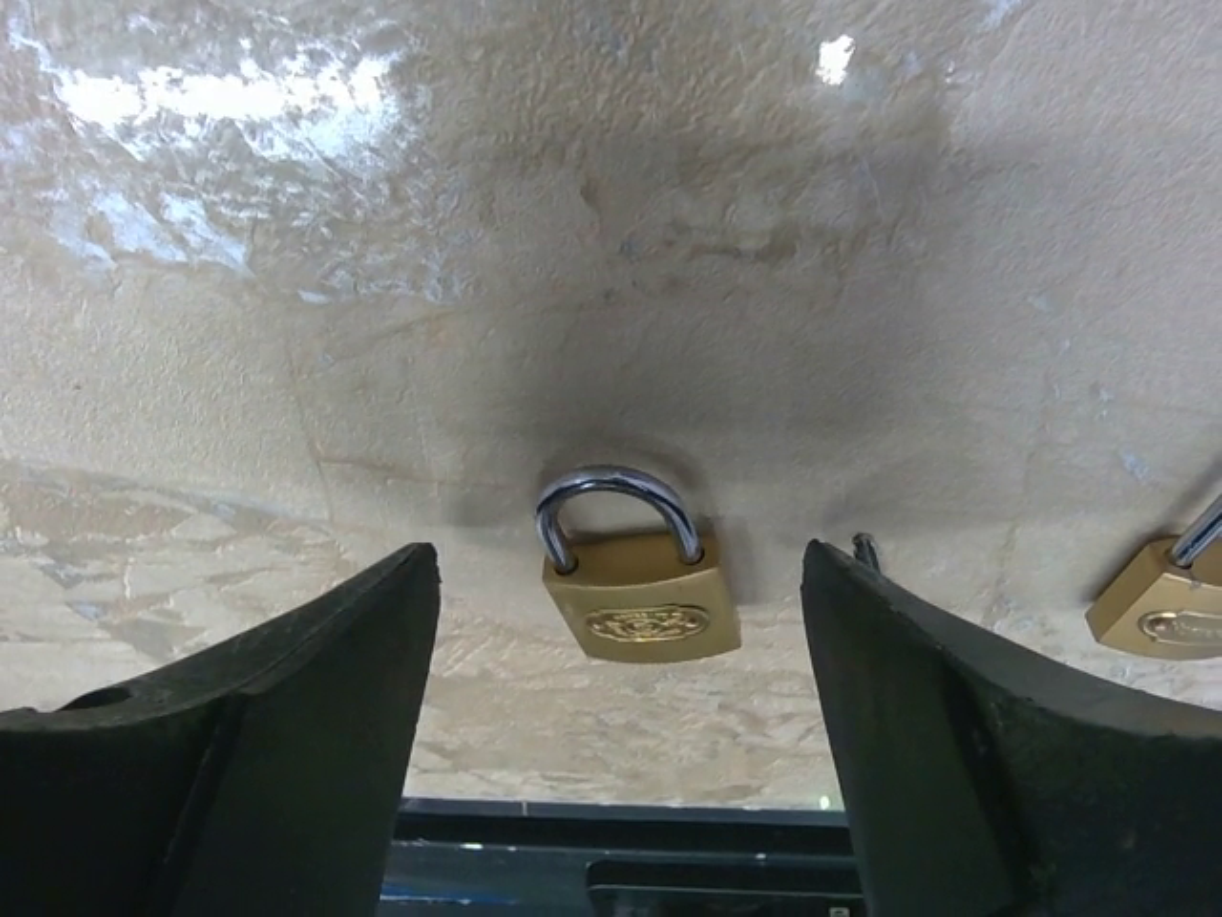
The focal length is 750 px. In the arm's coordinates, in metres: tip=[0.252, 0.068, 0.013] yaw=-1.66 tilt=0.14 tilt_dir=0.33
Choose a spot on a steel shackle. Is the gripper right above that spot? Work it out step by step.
Steel shackle: at (608, 478)
Going straight down, the gripper lands at: (619, 556)
Offset right in the picture ≈ -0.002 m
Offset up in the picture ≈ 0.020 m
Picture right, in the arm's axes = (cos(yaw), sin(yaw)) = (cos(-1.66), sin(-1.66)) = (-0.089, -0.996)
Picture up, in the arm's axes = (-sin(yaw), cos(yaw)) = (0.996, -0.089)
Move = offset right × picture right + offset up × picture up = -0.002 × (-0.089, -0.996) + 0.020 × (0.996, -0.089) = (0.020, 0.000) m
New position = tip + move = (0.252, 0.068) + (0.020, 0.000) = (0.272, 0.068) m
Length of the move = √(0.020² + 0.000²) = 0.02000 m
Lined up (within 0.02 m)? 0.02000 ≥ 0.02, so no
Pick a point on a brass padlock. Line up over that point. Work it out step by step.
Brass padlock: at (638, 597)
Going straight down, the gripper lands at: (619, 556)
Offset right in the picture ≈ 0.005 m
Offset up in the picture ≈ -0.007 m
Picture right, in the arm's axes = (cos(yaw), sin(yaw)) = (cos(-1.66), sin(-1.66)) = (-0.089, -0.996)
Picture up, in the arm's axes = (-sin(yaw), cos(yaw)) = (0.996, -0.089)
Move = offset right × picture right + offset up × picture up = 0.005 × (-0.089, -0.996) + (-0.007) × (0.996, -0.089) = (-0.007, -0.004) m
New position = tip + move = (0.252, 0.068) + (-0.007, -0.004) = (0.245, 0.064) m
Length of the move = √((-0.007)² + (-0.004)²) = 0.008 m
Lined up before the move (within 0.02 m)? 0.008 < 0.02, so yes
